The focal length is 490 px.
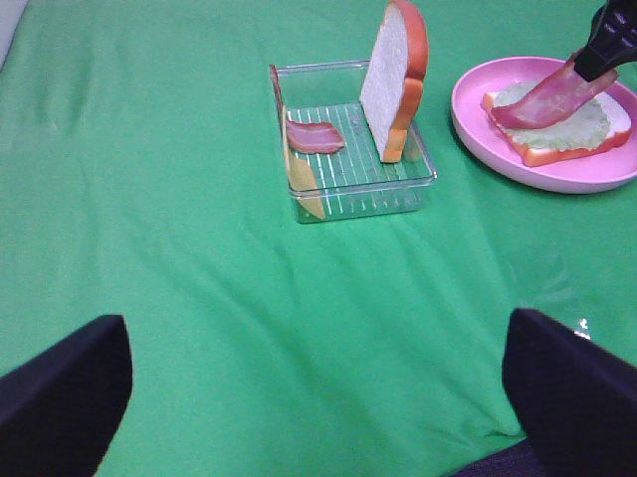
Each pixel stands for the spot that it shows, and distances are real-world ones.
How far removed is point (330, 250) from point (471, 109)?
0.25 m

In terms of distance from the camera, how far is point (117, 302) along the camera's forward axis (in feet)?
1.34

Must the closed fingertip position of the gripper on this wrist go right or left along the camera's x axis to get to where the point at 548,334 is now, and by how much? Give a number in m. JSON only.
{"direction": "right", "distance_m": 0.048}

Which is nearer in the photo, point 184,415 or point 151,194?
point 184,415

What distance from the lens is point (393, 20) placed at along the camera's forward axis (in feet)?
1.51

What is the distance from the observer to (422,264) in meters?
0.43

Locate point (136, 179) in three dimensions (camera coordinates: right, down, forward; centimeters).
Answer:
(-18.2, -3.8, 49.8)

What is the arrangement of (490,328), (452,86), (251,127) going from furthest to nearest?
(452,86) > (251,127) > (490,328)

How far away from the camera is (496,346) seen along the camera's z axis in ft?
1.26

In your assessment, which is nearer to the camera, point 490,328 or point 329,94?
point 490,328

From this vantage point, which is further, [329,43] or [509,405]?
[329,43]

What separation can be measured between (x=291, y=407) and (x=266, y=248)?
14.3cm

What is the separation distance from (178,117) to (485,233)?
35.5 cm

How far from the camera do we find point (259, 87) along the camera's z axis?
1.966 ft

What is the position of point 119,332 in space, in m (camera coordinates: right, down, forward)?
(-0.046, 0.027, 0.114)

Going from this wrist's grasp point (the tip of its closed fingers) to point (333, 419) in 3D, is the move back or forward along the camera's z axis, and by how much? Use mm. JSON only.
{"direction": "forward", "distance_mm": 229}

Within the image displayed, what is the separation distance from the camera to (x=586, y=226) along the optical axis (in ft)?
1.52

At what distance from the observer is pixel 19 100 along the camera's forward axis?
0.58 meters

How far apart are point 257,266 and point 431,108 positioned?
0.957 ft

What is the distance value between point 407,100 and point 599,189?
0.20 metres

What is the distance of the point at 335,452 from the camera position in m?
0.34

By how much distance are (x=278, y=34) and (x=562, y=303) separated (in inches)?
19.34

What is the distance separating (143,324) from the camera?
0.40 metres

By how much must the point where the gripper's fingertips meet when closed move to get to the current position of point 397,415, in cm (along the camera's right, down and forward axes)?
(5.8, 11.0, 23.0)

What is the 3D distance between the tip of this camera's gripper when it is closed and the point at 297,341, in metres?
0.28

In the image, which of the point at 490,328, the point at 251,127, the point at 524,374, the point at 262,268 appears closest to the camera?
the point at 524,374

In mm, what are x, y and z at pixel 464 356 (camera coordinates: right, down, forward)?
(114, 108, 380)
